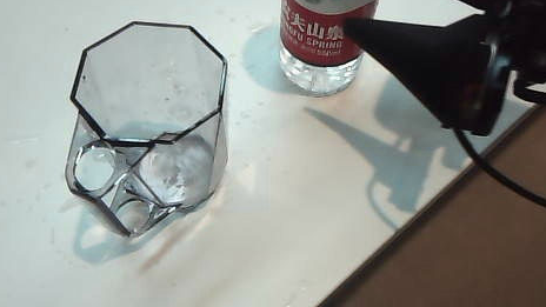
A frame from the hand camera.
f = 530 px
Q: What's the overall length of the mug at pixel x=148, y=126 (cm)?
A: I'd say 13.2 cm.
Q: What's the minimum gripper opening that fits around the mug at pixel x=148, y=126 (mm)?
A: Around 79 mm across.
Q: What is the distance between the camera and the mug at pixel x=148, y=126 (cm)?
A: I'd say 37.9 cm.
